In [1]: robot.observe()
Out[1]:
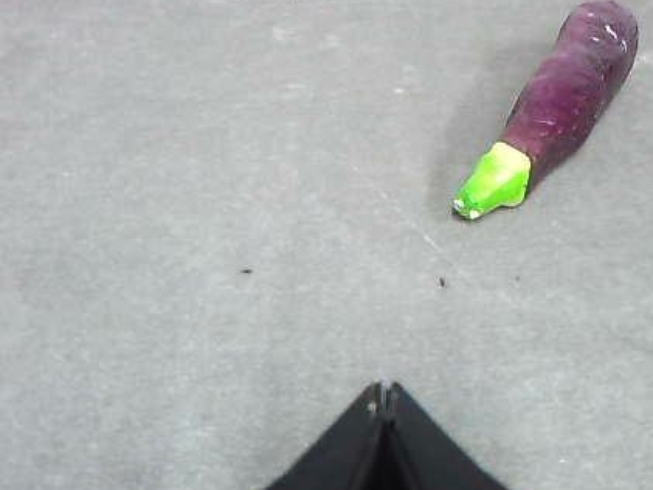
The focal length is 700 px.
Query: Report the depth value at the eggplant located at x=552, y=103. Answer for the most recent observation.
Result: About 0.294 m.
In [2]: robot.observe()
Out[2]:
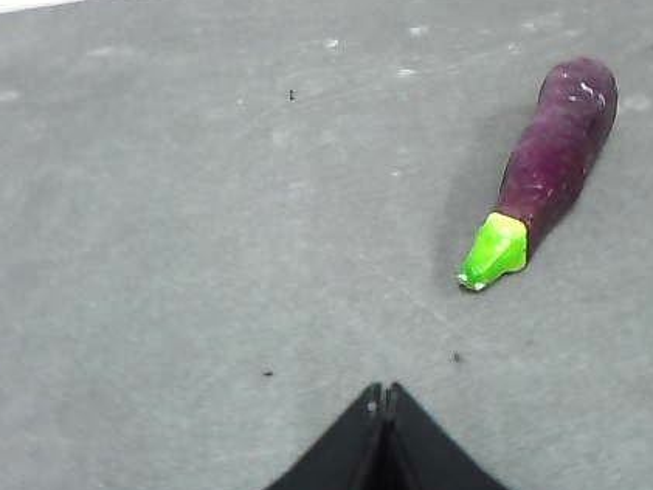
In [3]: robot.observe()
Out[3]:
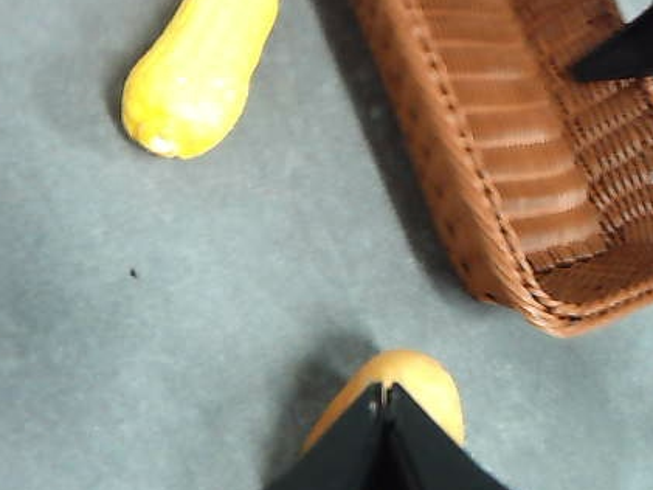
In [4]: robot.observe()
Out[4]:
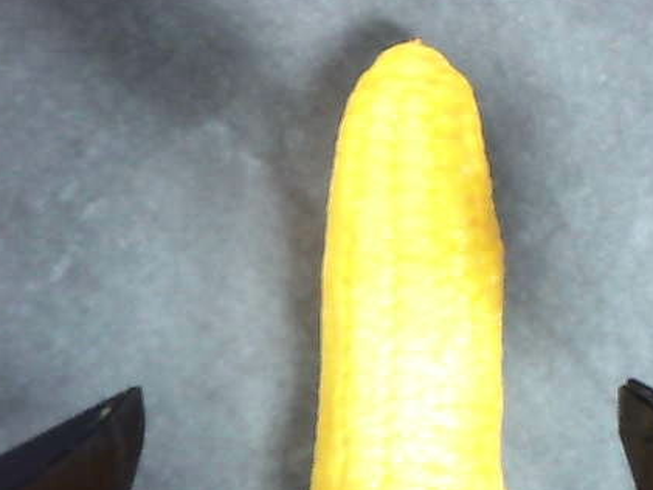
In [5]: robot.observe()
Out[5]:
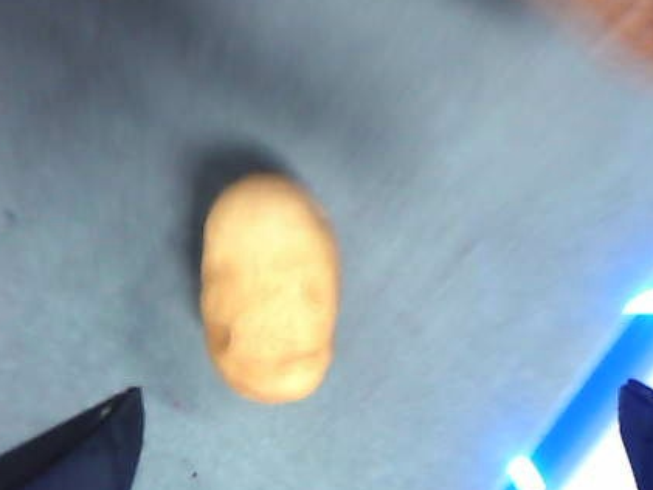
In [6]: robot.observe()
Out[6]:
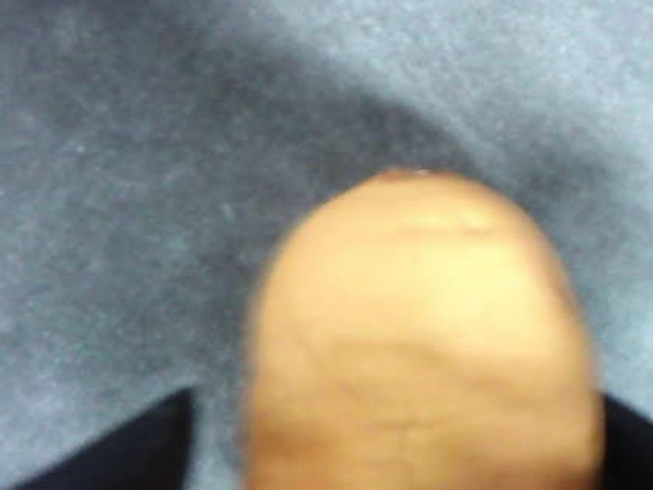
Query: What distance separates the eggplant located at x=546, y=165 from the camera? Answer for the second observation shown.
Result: About 0.307 m.
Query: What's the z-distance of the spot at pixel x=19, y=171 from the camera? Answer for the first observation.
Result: About 0.314 m.
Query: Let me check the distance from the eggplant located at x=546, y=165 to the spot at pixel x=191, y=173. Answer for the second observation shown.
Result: About 0.203 m.
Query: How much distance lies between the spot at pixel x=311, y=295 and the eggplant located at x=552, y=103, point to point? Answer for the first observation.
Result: About 0.134 m.
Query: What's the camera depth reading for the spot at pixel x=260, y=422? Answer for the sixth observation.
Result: About 0.102 m.
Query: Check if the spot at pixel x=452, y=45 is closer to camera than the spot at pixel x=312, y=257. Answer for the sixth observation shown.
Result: No.
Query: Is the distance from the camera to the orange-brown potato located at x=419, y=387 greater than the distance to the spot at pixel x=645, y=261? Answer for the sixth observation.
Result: No.
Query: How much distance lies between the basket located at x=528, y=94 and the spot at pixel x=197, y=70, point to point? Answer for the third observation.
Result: About 0.241 m.
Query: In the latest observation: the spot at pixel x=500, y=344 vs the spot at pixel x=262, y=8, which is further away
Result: The spot at pixel x=262, y=8.
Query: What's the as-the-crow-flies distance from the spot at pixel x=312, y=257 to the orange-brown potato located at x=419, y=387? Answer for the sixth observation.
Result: About 0.025 m.
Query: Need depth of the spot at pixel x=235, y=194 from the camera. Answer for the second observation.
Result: About 0.385 m.
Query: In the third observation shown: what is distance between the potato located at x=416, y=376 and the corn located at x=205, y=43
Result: About 0.161 m.
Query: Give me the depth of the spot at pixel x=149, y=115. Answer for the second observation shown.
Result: About 0.484 m.
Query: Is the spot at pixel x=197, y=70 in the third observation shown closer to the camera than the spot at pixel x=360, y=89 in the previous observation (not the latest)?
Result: Yes.
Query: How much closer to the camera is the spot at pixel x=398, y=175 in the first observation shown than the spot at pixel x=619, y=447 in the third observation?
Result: 0.079 m.
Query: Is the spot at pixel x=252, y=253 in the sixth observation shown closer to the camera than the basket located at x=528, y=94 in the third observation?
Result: Yes.
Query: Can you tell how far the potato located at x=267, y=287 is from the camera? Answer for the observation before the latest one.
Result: About 0.293 m.
